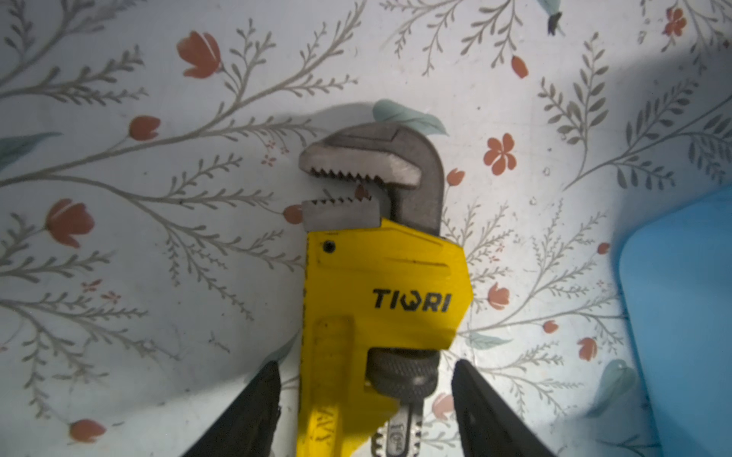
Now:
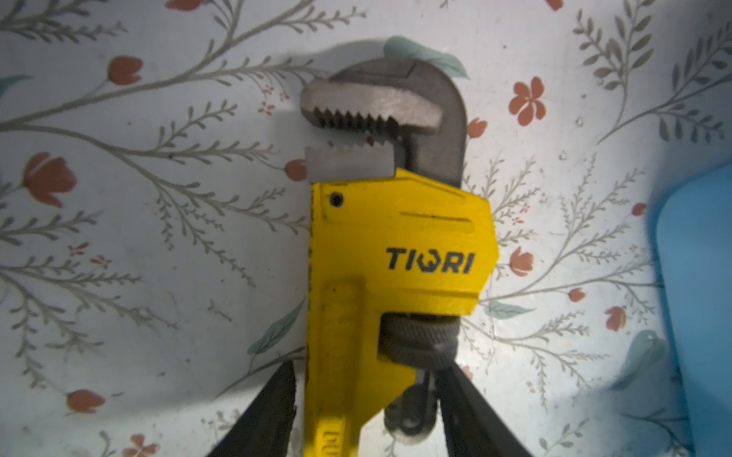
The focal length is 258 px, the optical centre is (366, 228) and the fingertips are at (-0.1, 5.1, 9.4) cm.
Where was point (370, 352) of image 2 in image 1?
[357, 383]
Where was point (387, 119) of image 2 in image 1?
[374, 178]
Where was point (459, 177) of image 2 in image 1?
[437, 224]
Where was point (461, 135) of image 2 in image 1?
[439, 189]
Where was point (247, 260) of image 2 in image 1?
[246, 295]
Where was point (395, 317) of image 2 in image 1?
[380, 352]
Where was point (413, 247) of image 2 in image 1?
[397, 288]
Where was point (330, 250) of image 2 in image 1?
[323, 291]
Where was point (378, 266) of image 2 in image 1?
[365, 305]
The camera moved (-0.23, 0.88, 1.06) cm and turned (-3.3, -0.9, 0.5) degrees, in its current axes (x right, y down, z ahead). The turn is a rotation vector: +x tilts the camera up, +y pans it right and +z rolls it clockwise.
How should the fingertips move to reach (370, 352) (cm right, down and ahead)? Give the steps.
Match in image 1: (357, 383)
Lens distortion: small, but non-square pixels can throw off triangulation
Estimated depth ≈ 8.2 cm
Right of the camera ≈ 0.1 cm
Down from the camera ≈ 3.7 cm
From the fingertips = (right, down, depth) - fingertips = (0.1, 3.7, 8.2) - (-0.1, 5.1, 9.4) = (0.2, -1.4, -1.2) cm
Would the fingertips close on that exact spot? maybe
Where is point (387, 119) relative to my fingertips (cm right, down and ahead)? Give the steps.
Match in image 1: (374, 178)
Lens distortion: small
Without the rotation = (374, 178) rotated by (3.3, 0.9, -0.5) degrees = (378, 162)
Shift in y = 162 - 119 = 43 px
Pixels from centre = 162 - 228 = -66 px
Depth = (focal length × move down - pixels from centre × move ahead) / shift = (258 × 0.88 - (-66) × 1.06) / 43 = (227.04 - (-69.96)) / 43 = 297 / 43 = 6.9 cm
Right of the camera ≈ 0.6 cm
Down from the camera ≈ -2.7 cm
From the fingertips = (right, down, depth) - fingertips = (0.6, -2.7, 6.9) - (-0.1, 5.1, 9.4) = (0.7, -7.8, -2.5) cm
Would the fingertips close on that exact spot? no
